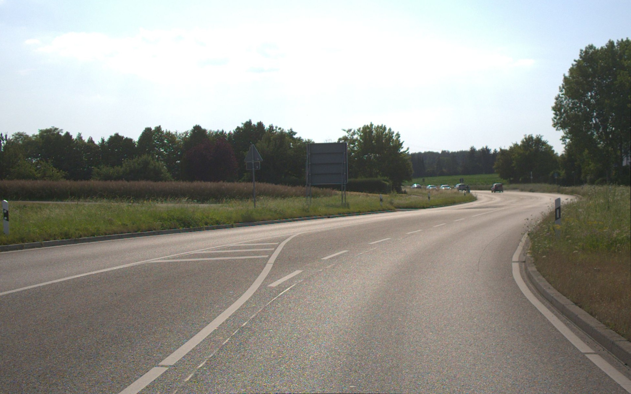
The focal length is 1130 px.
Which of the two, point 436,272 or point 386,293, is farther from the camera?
point 436,272

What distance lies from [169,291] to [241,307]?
6.50 ft

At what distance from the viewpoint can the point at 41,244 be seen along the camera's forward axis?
85.9ft

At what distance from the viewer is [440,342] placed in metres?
10.8

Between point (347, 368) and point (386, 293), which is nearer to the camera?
point (347, 368)

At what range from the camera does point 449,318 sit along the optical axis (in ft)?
42.0

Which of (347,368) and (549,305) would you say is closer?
(347,368)

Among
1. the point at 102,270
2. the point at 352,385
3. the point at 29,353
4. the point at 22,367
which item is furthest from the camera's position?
the point at 102,270

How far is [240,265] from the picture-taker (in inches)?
806

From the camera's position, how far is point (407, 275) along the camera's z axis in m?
18.6

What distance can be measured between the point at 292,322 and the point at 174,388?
4.13m

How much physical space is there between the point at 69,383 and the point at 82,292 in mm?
7088

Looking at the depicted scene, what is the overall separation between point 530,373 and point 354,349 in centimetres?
190

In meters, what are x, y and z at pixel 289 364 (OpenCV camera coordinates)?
(-0.20, 1.43, 9.43)

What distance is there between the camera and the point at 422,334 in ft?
37.5

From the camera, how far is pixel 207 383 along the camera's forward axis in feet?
28.1

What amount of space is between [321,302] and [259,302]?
813 millimetres

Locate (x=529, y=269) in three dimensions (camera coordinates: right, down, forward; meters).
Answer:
(3.82, 1.34, 19.90)

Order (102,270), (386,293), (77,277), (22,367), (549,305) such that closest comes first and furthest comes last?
1. (22,367)
2. (549,305)
3. (386,293)
4. (77,277)
5. (102,270)

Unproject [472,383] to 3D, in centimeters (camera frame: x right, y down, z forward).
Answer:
(124, 148, 880)

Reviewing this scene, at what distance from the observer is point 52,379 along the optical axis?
8631 mm

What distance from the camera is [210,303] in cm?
1407

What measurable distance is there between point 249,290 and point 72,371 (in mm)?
6877
